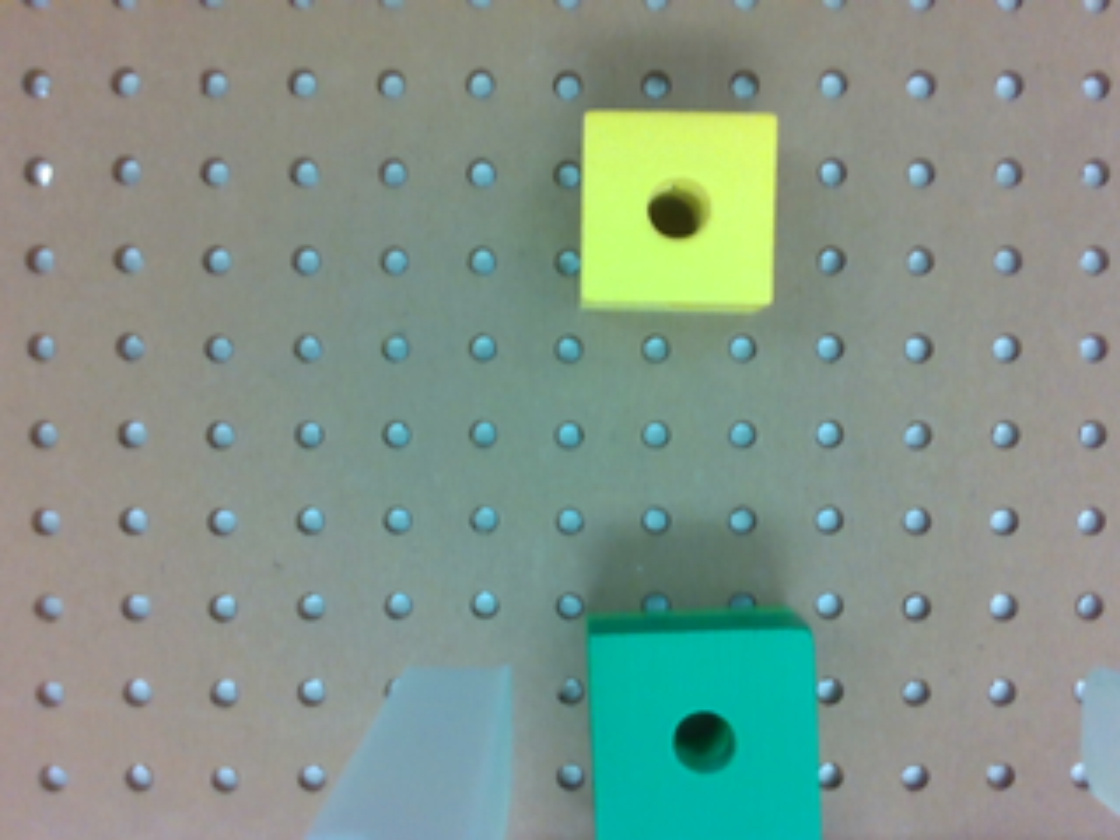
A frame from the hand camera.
How wide is the yellow block where the fingers would close on it? -> About 4.9cm
What is the distance between the camera and the yellow block? -> About 28.7cm
